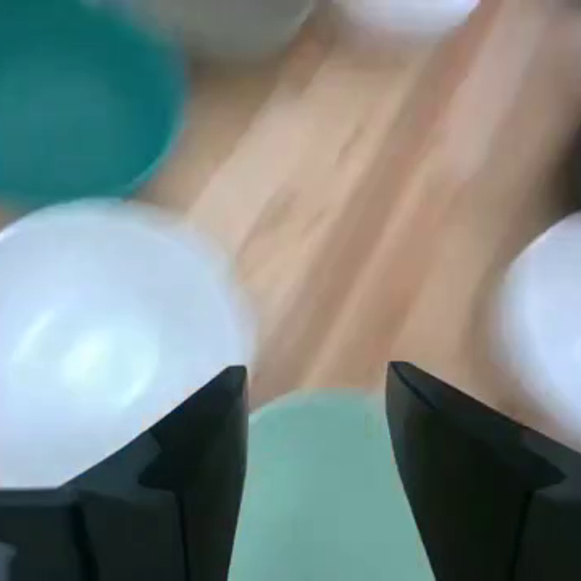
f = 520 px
<question>How should the jaws travel relative to themselves to get to the teal bowl at (44,86)? Report lengths in millimetres. Count left and up and forward as positive.</question>
<answer>+157, +68, +270</answer>
